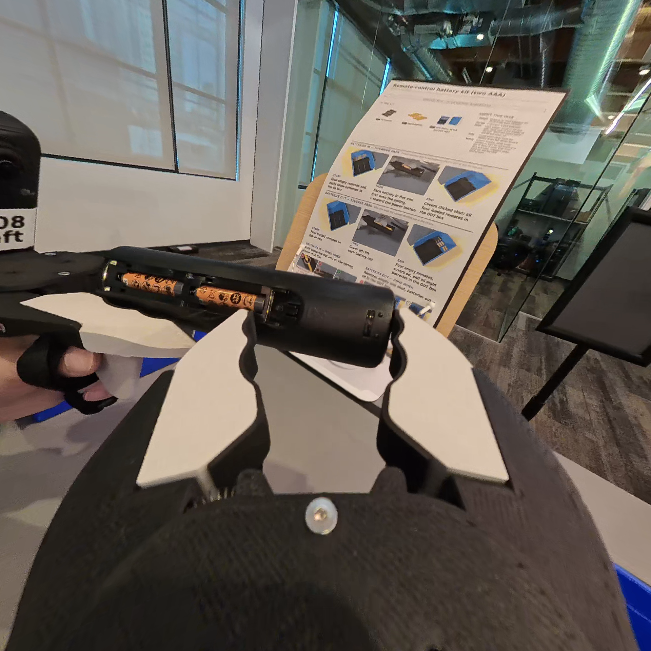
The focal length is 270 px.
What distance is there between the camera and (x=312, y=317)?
13.5 cm

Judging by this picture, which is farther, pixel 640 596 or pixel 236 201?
pixel 236 201

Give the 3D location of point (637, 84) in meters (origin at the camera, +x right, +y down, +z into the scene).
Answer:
(4.156, -3.200, 3.633)

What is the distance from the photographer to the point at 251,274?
0.145 metres

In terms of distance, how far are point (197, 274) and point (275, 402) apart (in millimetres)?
343

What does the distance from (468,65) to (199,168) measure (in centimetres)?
441.5

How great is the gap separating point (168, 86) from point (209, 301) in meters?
3.359

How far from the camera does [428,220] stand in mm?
406

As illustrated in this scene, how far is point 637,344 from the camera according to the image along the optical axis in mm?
655

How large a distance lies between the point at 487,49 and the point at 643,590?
5592mm

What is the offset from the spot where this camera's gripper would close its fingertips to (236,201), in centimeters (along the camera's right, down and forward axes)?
(-108.7, -150.5, 319.5)

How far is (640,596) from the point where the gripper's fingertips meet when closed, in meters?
0.370

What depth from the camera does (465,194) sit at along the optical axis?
388mm

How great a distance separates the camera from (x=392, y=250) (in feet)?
1.416

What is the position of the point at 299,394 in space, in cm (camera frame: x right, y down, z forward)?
(-4.6, 12.2, 48.3)

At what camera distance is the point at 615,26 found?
104.69 inches

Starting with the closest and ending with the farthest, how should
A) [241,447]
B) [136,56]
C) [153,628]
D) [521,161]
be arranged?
[153,628]
[241,447]
[521,161]
[136,56]

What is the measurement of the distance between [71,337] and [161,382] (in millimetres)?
98

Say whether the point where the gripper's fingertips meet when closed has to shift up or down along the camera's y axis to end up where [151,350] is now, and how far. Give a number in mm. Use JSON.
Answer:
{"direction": "down", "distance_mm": 20}

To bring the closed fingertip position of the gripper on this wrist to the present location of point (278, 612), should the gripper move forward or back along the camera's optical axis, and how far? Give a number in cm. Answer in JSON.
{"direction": "back", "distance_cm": 10.6}

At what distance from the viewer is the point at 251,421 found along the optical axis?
0.073m

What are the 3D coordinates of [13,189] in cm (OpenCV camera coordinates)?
(-18.6, -8.1, 16.3)

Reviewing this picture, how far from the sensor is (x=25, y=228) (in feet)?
0.597

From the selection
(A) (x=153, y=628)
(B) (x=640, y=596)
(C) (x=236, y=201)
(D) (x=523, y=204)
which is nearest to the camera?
(A) (x=153, y=628)

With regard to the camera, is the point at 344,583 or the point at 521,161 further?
the point at 521,161

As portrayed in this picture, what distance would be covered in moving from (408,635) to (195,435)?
0.185 feet

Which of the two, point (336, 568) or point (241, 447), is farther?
point (241, 447)
